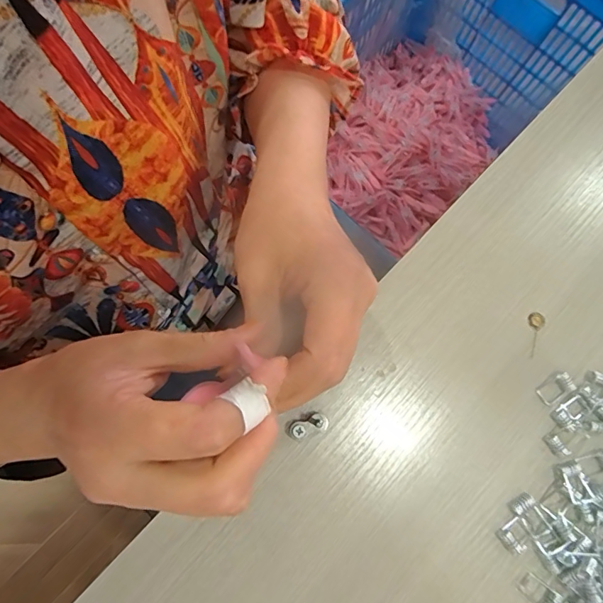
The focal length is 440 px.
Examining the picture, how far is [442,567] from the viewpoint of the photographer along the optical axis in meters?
0.271

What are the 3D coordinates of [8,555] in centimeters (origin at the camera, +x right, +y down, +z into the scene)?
(-59.7, 51.6, 90.3)

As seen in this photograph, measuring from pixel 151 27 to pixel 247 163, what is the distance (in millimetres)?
260

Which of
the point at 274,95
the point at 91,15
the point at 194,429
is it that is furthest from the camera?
the point at 274,95

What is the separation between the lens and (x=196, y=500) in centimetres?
15.9

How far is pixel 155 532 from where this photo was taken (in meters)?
0.265

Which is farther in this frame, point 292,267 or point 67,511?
point 67,511

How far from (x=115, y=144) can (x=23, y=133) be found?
41mm

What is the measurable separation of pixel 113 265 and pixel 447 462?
246mm

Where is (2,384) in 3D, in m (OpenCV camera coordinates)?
(-0.144, 0.040, 0.214)

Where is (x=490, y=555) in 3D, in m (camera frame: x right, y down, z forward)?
(0.116, 0.156, 0.273)

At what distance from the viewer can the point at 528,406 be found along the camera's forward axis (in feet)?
0.950

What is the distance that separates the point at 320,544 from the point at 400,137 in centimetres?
85.0

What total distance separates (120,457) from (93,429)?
0.045 feet

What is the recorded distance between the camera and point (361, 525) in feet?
0.896

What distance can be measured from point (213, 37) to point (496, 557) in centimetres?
35.7

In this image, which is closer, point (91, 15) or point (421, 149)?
point (91, 15)

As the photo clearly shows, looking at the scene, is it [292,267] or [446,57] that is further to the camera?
[446,57]

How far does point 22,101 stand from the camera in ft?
0.627

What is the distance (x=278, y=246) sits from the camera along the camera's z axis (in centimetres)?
21.2

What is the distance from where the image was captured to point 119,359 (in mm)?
186

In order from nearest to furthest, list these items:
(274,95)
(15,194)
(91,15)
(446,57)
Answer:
(91,15) → (15,194) → (274,95) → (446,57)

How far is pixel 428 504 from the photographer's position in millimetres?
276
